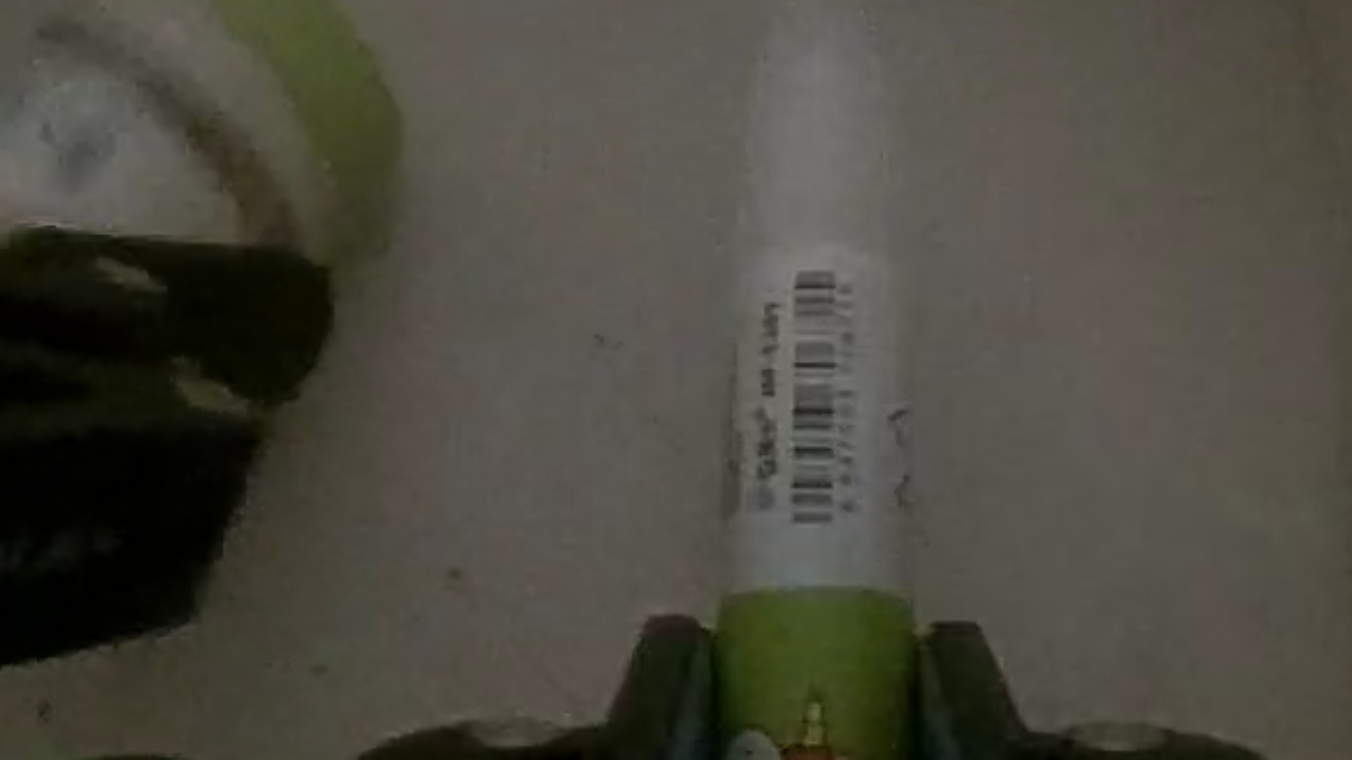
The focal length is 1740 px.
[request] Does the white label at (823,384) measure less than 2.5 cm from side to side?
A) Yes
B) No
[reply] A
[request] Let me know the depth of the white label at (823,384).
A) 8.7 cm
B) 24.1 cm
C) 40.0 cm
D) 14.5 cm
[reply] D
